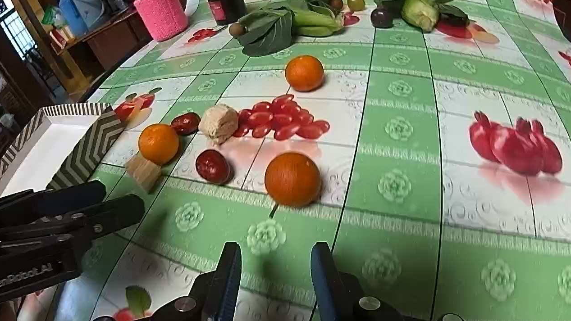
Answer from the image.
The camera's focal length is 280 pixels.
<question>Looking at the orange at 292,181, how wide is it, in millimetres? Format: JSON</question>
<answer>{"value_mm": 31}</answer>
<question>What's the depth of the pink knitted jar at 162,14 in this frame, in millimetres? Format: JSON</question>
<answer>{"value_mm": 408}</answer>
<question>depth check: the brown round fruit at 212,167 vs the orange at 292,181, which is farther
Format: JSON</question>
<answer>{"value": "brown round fruit"}</answer>
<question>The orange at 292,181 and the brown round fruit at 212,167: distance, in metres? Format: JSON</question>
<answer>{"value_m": 0.061}</answer>
